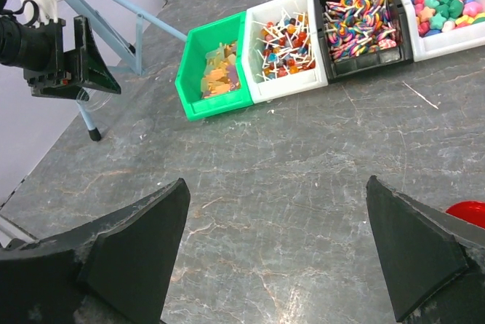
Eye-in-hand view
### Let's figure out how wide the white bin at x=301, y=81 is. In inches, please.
4.6 in

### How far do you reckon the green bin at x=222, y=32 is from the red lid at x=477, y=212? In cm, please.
49.6 cm

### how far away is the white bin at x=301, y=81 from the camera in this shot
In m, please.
0.473 m

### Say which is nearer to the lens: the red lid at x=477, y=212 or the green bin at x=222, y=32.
the red lid

